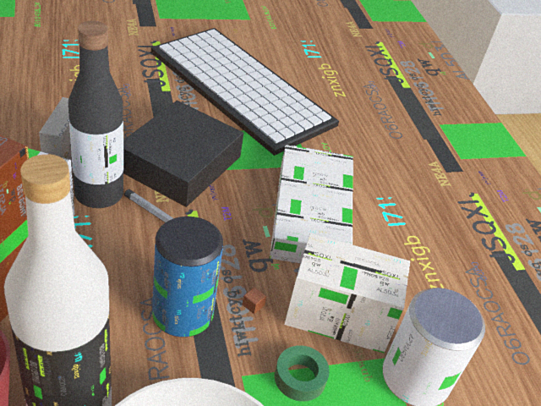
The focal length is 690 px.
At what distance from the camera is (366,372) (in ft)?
2.395

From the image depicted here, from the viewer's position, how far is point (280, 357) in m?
0.706

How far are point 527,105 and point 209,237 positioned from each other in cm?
218.9

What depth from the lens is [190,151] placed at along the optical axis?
2.889 ft

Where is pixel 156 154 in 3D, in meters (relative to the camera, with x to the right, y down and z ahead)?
(-0.143, -0.061, 0.868)

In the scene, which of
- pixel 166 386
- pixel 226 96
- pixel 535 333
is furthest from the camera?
pixel 226 96

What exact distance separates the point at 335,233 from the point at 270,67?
412 mm

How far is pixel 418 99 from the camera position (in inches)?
44.34

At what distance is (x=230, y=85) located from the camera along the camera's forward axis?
1047 mm

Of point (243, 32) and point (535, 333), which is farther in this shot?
point (243, 32)

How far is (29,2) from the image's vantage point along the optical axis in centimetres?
117.0

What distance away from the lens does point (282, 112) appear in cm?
101.6

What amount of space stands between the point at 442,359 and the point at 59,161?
396 mm

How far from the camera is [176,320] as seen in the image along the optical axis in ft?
2.310

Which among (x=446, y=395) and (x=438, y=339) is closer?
(x=438, y=339)

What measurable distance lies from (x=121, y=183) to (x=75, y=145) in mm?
84

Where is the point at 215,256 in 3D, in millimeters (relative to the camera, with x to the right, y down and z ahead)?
(-53, 51, 658)
